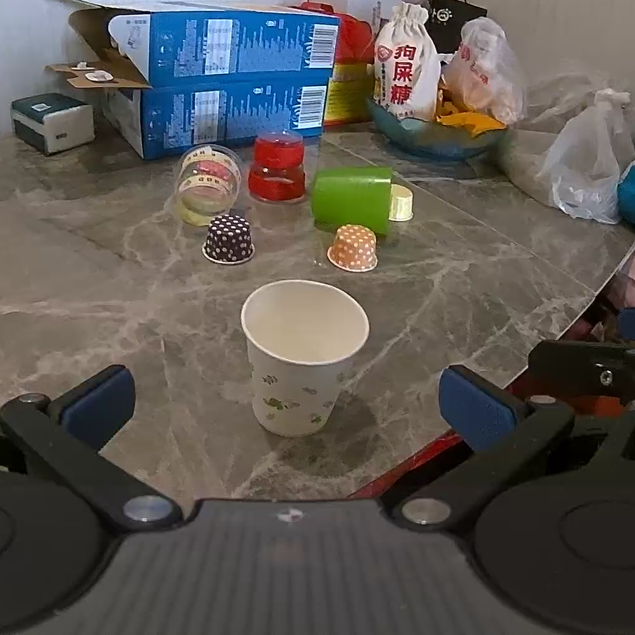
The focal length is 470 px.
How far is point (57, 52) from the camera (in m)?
0.675
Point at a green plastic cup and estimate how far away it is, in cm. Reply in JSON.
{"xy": [351, 197], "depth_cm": 47.5}
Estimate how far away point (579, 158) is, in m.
0.614
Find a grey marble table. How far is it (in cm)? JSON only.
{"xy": [64, 269], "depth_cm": 40.6}
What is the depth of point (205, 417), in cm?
29.1
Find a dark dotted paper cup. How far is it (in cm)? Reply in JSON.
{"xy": [229, 239], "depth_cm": 42.8}
